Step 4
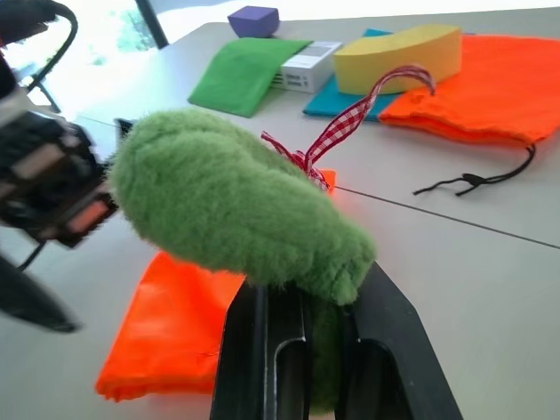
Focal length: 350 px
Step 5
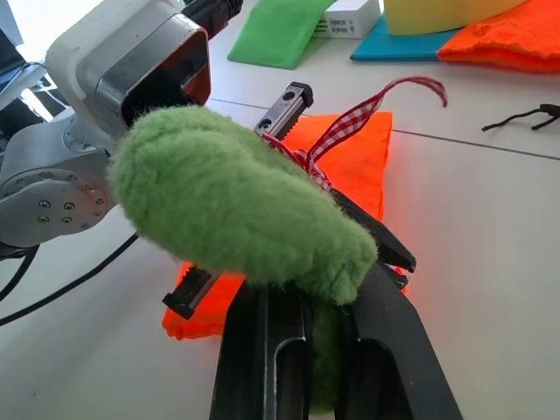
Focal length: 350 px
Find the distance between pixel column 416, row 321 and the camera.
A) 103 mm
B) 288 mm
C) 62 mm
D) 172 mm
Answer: C)
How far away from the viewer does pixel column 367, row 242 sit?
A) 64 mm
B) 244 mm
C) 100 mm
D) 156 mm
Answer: A)
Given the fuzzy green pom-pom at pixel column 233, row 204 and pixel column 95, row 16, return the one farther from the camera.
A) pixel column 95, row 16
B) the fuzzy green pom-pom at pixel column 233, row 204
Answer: A)
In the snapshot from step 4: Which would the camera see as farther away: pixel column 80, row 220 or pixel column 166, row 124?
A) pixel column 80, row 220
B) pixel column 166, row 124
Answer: A)
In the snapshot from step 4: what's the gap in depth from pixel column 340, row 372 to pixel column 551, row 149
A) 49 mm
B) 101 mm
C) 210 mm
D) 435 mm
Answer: C)
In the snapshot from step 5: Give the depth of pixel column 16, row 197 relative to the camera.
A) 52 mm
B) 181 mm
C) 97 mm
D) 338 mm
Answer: B)
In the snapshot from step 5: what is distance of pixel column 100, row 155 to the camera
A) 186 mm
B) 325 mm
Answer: A)
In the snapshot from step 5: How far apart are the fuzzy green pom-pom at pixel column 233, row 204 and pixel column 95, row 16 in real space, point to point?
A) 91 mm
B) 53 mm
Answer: A)
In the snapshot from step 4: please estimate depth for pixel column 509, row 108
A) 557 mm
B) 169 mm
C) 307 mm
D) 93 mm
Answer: C)
